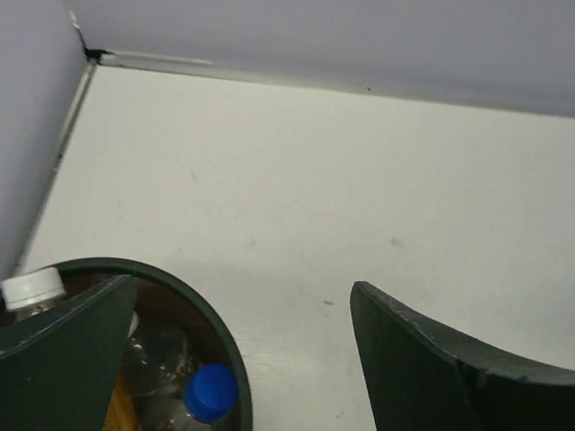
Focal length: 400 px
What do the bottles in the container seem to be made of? They seem to be made of plastic.
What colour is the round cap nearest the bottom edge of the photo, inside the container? The cap is blue.
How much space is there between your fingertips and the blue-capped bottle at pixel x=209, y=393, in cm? around 11.4 centimetres
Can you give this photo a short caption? Bottles in a dark container on a white table
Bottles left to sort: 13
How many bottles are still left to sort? 13 bottles
